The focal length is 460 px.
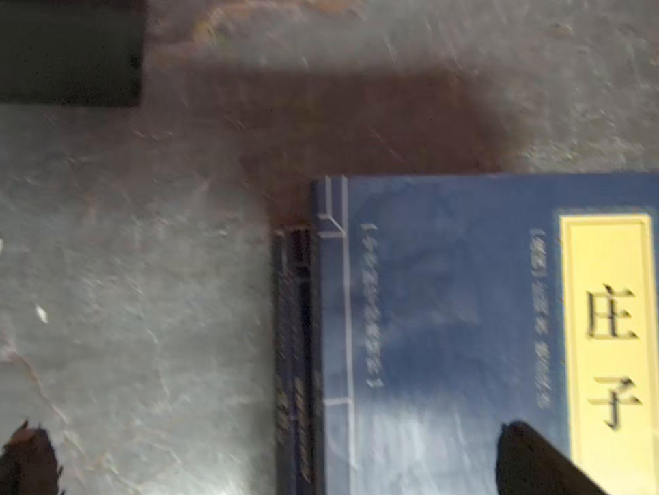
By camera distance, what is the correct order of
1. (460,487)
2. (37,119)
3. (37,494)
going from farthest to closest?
(460,487)
(37,119)
(37,494)

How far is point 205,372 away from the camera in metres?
0.192

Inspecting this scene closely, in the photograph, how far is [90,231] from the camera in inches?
6.72

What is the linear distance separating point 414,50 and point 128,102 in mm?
138

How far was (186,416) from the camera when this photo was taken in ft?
0.624

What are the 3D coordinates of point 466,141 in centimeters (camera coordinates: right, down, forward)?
(6.8, -5.1, 23.9)

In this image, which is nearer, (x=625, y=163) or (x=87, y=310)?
(x=87, y=310)

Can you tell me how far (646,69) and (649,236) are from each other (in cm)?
17.1

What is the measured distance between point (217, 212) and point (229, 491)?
107mm

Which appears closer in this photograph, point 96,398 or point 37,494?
point 37,494

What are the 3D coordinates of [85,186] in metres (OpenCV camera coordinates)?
(-0.096, -0.022, 0.169)

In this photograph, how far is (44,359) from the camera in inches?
6.60

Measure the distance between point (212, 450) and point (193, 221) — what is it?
88 millimetres

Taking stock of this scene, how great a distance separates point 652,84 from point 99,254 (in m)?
0.320

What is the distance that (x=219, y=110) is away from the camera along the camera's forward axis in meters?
0.188

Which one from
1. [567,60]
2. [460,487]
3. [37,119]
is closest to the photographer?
[37,119]

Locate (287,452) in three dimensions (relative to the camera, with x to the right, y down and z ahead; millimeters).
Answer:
(-19, 76, 197)

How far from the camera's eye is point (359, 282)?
16.4 centimetres

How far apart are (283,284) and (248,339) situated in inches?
1.10

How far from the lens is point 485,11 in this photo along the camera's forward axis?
0.786 ft

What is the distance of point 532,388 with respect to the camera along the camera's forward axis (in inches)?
7.15

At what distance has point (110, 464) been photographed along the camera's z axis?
0.180 metres
